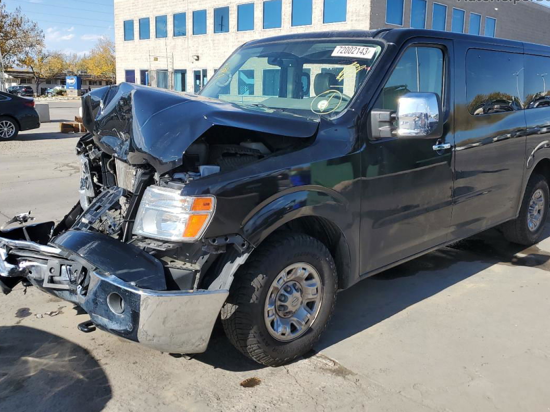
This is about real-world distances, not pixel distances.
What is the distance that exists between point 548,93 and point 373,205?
3347 millimetres

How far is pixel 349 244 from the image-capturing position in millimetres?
3662

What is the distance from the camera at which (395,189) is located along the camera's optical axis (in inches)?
155

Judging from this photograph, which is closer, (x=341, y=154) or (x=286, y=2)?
(x=341, y=154)

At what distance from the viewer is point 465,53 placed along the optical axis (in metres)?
4.56

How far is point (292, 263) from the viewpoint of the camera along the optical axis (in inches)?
129

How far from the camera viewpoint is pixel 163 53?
1615 inches

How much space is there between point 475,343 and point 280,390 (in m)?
1.54

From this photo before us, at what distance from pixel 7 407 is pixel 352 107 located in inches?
109

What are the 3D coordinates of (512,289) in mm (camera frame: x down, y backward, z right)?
(768, -4901, 2185)

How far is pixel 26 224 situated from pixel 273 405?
2.26m

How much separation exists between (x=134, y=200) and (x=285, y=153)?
3.14 ft

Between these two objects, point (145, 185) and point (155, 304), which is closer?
point (155, 304)

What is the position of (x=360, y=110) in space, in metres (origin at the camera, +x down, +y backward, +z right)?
(-0.65, -3.67, 0.58)

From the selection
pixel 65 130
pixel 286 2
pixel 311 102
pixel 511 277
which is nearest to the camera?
pixel 311 102

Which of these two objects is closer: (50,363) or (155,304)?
(155,304)

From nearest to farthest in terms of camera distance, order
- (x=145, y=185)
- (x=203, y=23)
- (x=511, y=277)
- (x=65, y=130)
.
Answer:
1. (x=145, y=185)
2. (x=511, y=277)
3. (x=65, y=130)
4. (x=203, y=23)

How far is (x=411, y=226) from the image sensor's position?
164 inches

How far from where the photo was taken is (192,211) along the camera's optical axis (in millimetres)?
2905

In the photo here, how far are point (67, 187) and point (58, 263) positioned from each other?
621cm

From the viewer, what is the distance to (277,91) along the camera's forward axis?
4.28 meters

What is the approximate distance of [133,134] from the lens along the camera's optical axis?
10.3 feet

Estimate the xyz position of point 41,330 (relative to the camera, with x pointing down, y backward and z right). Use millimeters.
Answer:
(891, -3941, -1671)
